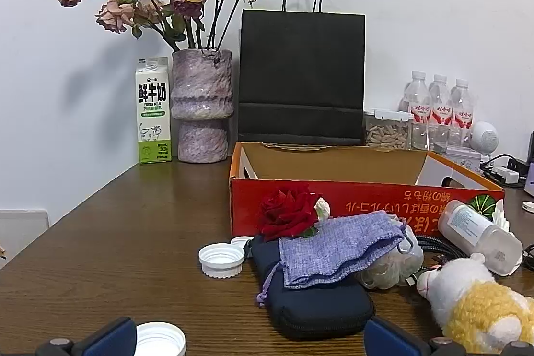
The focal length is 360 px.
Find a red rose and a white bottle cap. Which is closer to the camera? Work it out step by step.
Red rose: pixel (287, 214), depth: about 30.3 cm
White bottle cap: pixel (159, 353), depth: about 20.1 cm
Comparison: 20.1 < 30.3
Closer to the camera: white bottle cap
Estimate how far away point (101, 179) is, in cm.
88.6
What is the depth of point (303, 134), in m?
0.70
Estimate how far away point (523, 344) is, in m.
0.08
